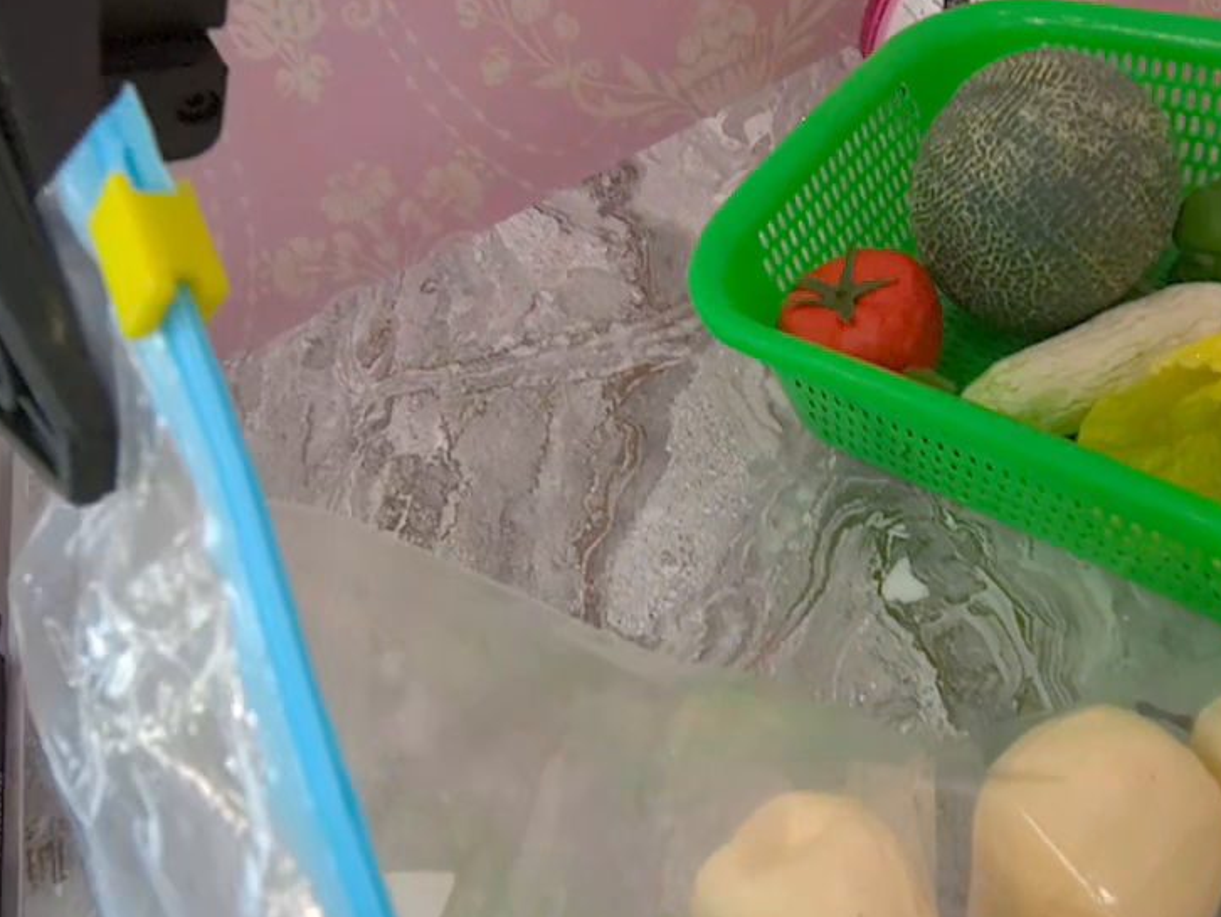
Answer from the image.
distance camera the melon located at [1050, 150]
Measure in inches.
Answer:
18.7
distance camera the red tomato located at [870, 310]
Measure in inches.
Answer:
19.9
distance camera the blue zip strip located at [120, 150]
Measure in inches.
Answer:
4.6
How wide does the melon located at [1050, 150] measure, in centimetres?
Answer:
10.9
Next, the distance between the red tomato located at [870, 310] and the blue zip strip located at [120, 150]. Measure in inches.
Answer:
16.3
